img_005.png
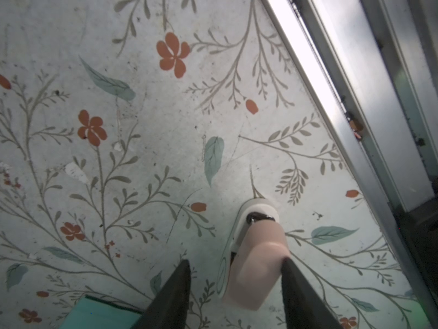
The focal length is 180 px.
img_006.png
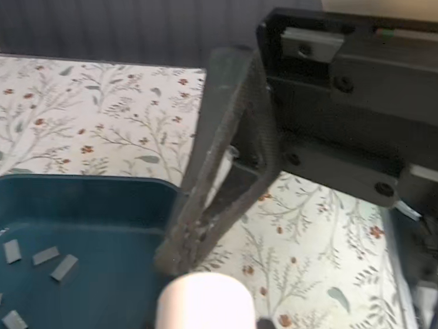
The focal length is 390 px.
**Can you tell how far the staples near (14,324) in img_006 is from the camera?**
381 mm from the camera.

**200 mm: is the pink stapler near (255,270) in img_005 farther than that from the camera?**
no

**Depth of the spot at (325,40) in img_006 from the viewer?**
Approximately 148 mm.

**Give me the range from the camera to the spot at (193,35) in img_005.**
99 mm from the camera.

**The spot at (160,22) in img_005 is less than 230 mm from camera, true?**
yes

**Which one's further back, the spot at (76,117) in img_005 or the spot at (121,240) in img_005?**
It would be the spot at (121,240) in img_005.

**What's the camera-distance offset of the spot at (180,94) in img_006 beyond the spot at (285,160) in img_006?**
Something like 446 mm.

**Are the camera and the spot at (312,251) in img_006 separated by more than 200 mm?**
yes

